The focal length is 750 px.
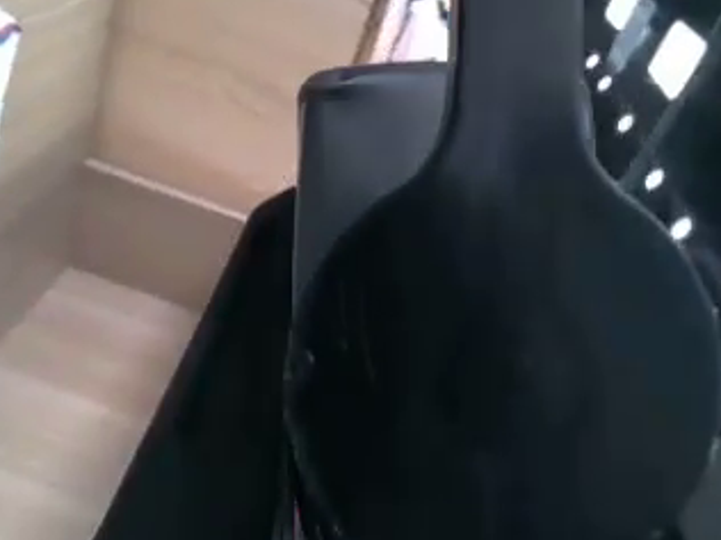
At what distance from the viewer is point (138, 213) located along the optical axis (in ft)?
2.704

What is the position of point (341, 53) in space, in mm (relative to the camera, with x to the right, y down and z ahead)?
(-18, -217, 747)

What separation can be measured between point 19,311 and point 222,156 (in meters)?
0.265

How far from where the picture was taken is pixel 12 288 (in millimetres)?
739

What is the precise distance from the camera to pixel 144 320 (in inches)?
33.11

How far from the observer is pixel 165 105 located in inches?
31.07

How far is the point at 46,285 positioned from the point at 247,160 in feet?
0.859

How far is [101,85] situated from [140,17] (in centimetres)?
8.4

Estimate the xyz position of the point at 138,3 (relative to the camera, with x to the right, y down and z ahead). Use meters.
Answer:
(-0.222, -0.268, 0.744)

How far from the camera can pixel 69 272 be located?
2.834 feet

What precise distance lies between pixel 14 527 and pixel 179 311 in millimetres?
317

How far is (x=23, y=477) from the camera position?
641 mm

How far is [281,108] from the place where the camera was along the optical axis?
0.779 metres

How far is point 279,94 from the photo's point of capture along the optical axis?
0.773 metres

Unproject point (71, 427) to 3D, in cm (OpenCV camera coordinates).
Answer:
(-26.7, 14.6, 69.8)

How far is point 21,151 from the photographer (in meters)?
0.650
